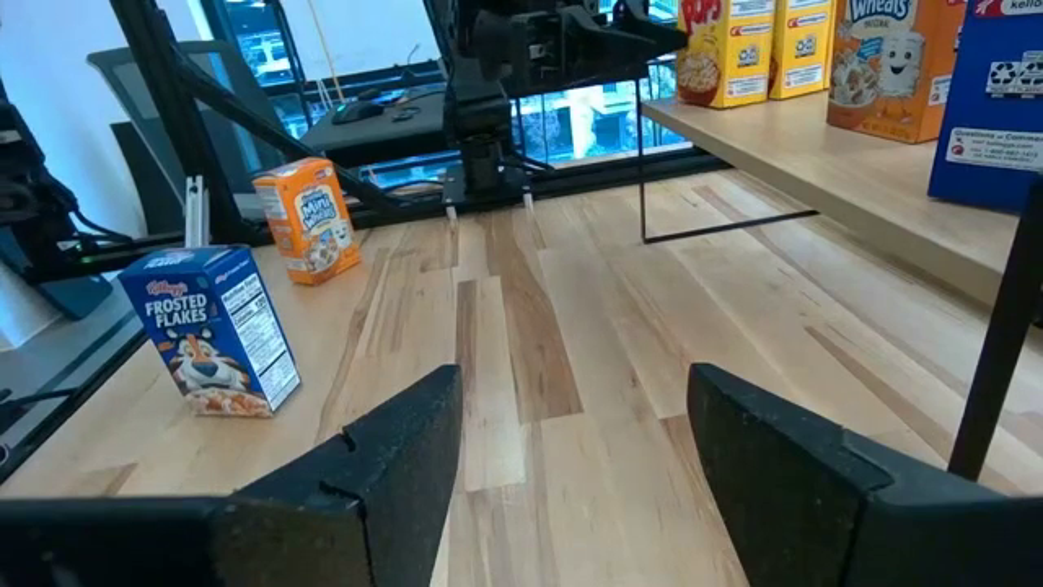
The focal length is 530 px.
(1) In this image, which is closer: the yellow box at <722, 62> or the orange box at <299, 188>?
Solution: The yellow box.
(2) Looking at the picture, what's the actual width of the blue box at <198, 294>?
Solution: 8.4 cm.
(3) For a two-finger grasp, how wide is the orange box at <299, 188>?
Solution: 8.3 cm.
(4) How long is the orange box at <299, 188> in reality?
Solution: 12.9 cm.
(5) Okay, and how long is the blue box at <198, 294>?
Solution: 12.7 cm.
